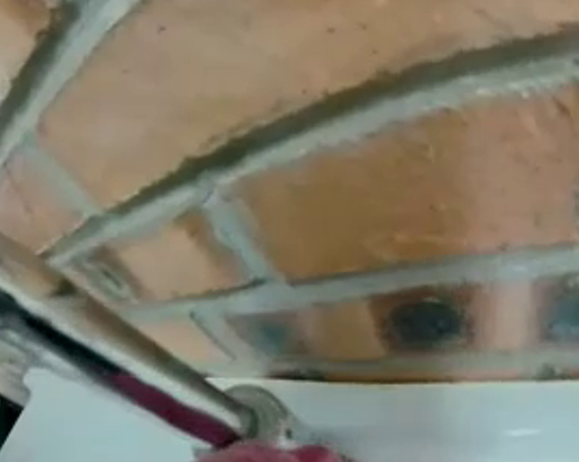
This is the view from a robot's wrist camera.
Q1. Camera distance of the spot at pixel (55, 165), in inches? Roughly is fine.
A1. Around 4 in.

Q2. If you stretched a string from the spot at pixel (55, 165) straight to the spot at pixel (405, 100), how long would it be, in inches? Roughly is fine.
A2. It comes to 5 in.

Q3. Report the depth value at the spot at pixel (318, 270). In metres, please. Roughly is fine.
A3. Looks like 0.12 m.

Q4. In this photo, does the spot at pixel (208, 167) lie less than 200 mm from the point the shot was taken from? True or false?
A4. true

